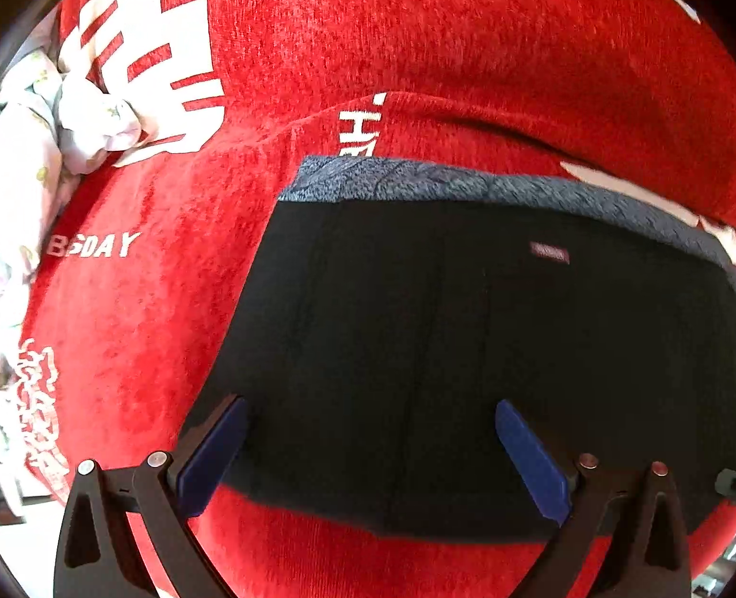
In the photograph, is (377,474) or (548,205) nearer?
(377,474)

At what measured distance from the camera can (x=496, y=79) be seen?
0.492 ft

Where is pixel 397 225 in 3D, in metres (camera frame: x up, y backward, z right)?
(0.037, -0.145, 0.015)

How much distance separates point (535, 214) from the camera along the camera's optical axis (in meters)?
0.14

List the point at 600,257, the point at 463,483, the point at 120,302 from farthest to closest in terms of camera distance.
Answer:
the point at 120,302 → the point at 600,257 → the point at 463,483

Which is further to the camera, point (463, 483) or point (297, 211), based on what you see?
point (297, 211)

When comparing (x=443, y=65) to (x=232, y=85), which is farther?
(x=232, y=85)

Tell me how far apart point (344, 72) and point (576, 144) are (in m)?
0.18

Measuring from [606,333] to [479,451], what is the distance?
0.09 metres

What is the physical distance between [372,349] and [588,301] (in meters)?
0.11

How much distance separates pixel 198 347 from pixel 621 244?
0.27 m

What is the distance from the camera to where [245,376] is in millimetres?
124

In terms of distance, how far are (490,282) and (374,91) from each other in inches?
6.71

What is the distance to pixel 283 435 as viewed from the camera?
0.360 ft

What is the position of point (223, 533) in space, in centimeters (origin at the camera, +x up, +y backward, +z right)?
(-13.5, -11.7, -8.6)

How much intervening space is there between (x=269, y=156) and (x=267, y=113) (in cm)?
6.2

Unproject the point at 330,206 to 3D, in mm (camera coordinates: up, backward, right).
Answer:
(50, -156, -21)

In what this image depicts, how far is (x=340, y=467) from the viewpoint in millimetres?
102

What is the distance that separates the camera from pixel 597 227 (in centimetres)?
12.8

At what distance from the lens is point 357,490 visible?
9.7 centimetres

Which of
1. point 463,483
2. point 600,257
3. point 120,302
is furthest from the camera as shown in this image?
point 120,302

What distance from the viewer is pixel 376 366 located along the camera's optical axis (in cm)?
11.7

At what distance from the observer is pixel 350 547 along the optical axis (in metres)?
0.11
